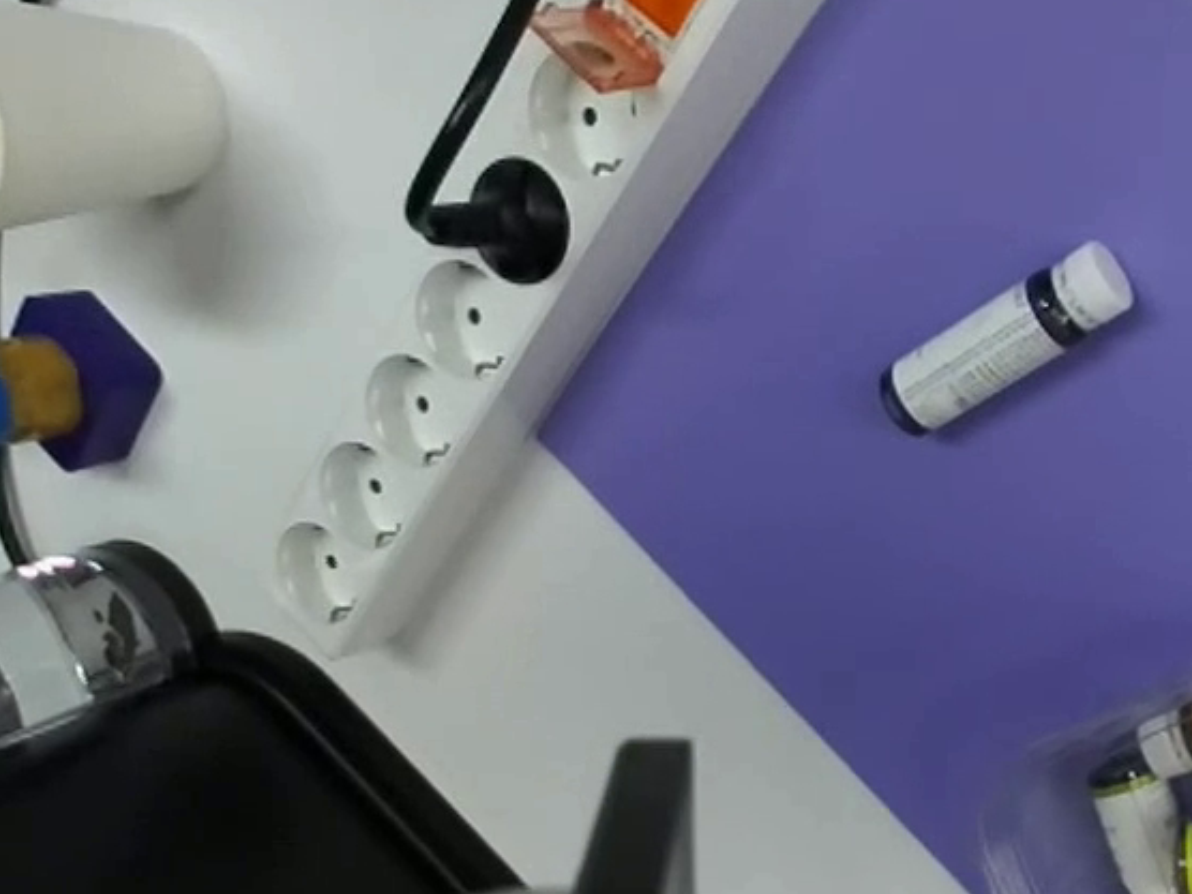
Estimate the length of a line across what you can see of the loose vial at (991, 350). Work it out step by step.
True size ≈ 8.0 cm
Opposite edges: (892, 413), (1122, 267)
Size in pixels = √((1122 - 892)² + (413 - 267)²) = 272 px
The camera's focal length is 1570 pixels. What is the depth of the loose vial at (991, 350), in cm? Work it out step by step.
Distance = focal length · true size / size in pixels = 1570 · 8.0 / 272 = 46.2 cm
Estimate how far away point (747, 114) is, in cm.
49.8
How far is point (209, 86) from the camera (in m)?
0.590
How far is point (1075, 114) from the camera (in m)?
0.452
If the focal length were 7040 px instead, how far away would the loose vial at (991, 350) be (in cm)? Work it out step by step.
Distance = focal length · true size / size in pixels = 7040 · 8.0 / 272 = 207.1 cm
